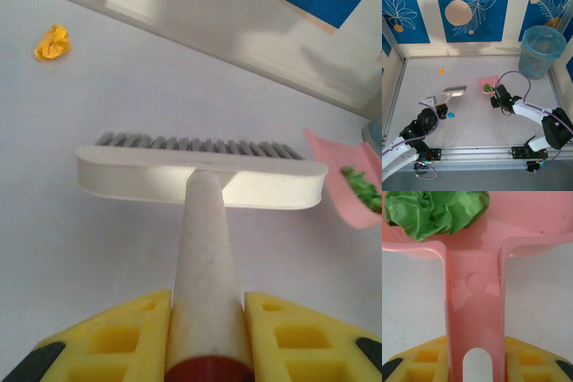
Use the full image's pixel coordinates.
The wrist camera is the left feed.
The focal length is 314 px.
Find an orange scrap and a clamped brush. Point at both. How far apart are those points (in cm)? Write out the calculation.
Orange scrap: at (52, 42), depth ≈ 37.6 cm
Clamped brush: at (201, 171), depth ≈ 17.3 cm
Difference in the image plane ≈ 25.0 cm
Depth difference = 37.6 - 17.3 = 20.3 cm
Straight-line distance = √(difference in the image plane² + depth difference²) = √(25.0² + 20.3²) = 32.2 cm
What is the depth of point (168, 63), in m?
0.497
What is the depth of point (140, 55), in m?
0.475
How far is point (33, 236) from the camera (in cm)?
25.3
